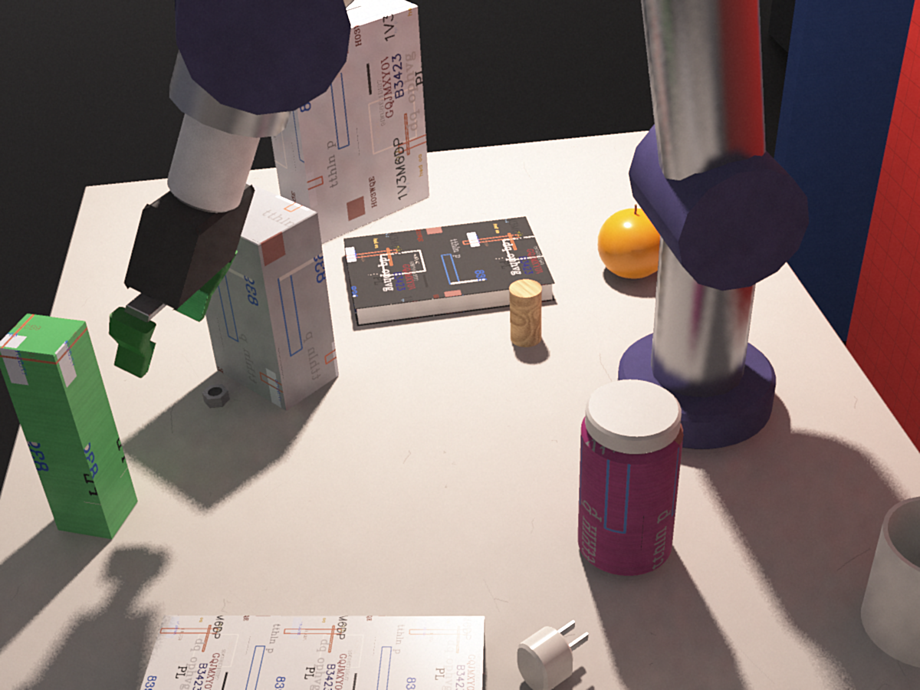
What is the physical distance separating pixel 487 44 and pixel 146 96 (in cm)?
118.8

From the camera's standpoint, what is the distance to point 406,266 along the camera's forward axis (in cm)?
110.2

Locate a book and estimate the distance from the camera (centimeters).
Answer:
[442,270], 109.4 centimeters

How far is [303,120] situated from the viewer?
1098 millimetres

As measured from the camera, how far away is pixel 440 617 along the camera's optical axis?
2.433 ft

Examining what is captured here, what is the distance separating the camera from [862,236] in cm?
234.8

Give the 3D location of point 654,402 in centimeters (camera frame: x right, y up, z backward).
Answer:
(12.8, -3.8, -74.7)

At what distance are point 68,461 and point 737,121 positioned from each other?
523mm

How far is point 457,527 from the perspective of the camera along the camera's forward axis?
2.771 ft

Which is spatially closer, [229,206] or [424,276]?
[229,206]

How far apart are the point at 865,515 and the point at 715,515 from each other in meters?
0.110

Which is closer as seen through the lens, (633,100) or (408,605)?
(408,605)

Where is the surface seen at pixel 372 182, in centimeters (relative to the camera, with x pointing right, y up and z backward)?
(-9.2, 17.1, -119.0)

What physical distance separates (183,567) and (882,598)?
482 millimetres

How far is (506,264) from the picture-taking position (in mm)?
1097

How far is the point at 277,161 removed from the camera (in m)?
1.165

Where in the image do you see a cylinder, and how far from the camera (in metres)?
(525, 313), 1.000 metres

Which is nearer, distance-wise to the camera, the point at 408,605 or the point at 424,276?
the point at 408,605

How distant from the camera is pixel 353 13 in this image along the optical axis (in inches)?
43.90
